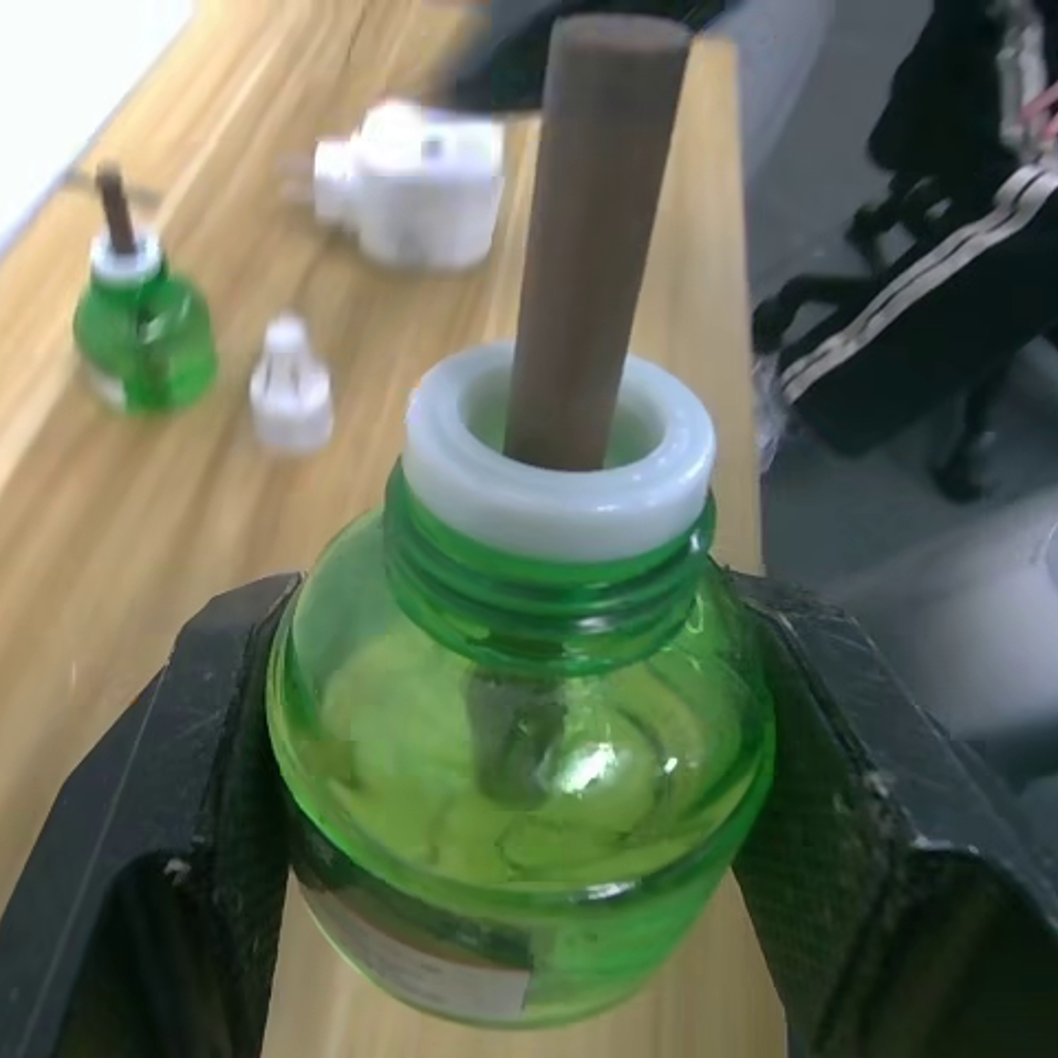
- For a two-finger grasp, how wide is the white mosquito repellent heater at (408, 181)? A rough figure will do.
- 7 centimetres.
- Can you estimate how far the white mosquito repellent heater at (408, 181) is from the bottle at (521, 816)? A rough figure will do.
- 30 centimetres.
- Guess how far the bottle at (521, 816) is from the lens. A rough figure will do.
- 6 centimetres.
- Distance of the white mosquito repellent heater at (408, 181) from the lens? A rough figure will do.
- 32 centimetres.
